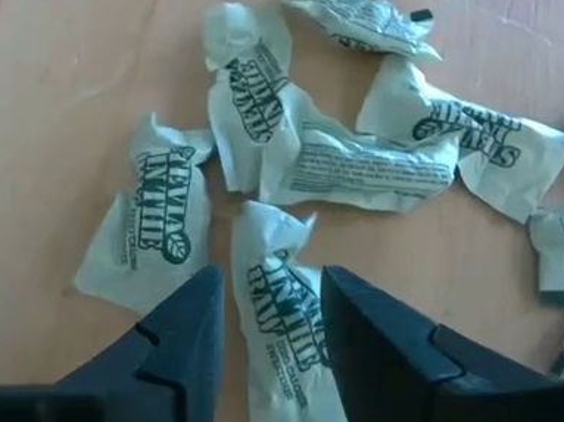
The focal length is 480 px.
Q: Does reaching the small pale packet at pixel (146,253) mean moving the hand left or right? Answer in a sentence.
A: With the gripper as reference, the small pale packet at pixel (146,253) sits to the left.
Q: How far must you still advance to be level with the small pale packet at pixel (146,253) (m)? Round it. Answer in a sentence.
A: Only counting the approach direction, the small pale packet at pixel (146,253) is forward of the fingertip plane by 0.01 metres.
